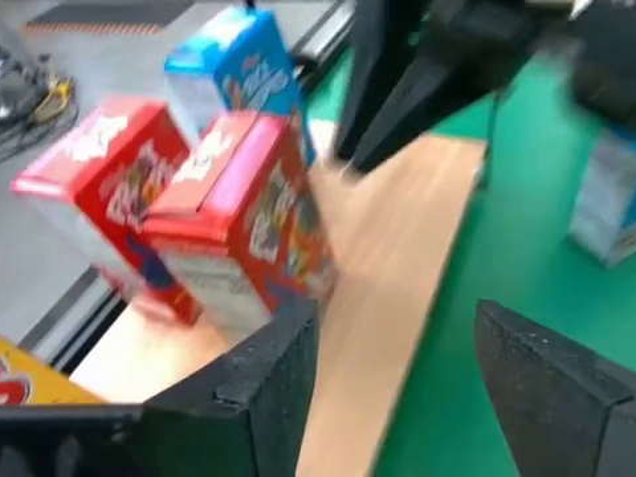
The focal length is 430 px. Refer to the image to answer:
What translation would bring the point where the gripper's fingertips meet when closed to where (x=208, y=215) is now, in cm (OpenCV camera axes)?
(-6.3, -2.9, 6.4)

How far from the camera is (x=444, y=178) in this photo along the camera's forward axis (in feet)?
1.063

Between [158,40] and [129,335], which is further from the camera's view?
[158,40]

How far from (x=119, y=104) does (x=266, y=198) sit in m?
0.106

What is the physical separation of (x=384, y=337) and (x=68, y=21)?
4.133 m

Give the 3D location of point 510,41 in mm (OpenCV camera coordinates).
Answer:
(68, -69, 145)

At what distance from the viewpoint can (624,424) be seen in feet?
0.166

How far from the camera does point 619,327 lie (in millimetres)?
261

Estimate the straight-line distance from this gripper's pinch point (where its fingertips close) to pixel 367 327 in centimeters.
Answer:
15.3

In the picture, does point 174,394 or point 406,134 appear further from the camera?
point 406,134

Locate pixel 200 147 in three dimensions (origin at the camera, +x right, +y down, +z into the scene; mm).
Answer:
(-51, -40, 193)

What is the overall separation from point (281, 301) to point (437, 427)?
4.94 inches

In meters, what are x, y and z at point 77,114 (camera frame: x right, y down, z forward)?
(-1.320, -0.684, 2.493)

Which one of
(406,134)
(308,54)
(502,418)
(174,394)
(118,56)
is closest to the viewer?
(174,394)

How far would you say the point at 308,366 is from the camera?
90 millimetres

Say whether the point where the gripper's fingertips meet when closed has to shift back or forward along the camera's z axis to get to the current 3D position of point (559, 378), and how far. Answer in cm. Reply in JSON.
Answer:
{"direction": "back", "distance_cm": 4.3}

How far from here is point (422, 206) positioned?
311 millimetres

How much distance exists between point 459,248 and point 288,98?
0.173 meters

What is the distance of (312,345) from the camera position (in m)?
0.094

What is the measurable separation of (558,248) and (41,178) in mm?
328

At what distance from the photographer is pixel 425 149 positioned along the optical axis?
1.147 ft

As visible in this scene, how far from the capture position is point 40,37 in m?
3.354

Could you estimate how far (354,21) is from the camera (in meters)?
0.178

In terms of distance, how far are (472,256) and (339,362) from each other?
144 millimetres

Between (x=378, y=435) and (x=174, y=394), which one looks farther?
(x=378, y=435)

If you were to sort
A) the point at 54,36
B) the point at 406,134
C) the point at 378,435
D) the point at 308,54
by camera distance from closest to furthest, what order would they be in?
1. the point at 406,134
2. the point at 378,435
3. the point at 308,54
4. the point at 54,36

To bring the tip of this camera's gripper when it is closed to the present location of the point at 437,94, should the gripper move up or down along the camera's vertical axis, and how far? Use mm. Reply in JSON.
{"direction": "up", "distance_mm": 79}
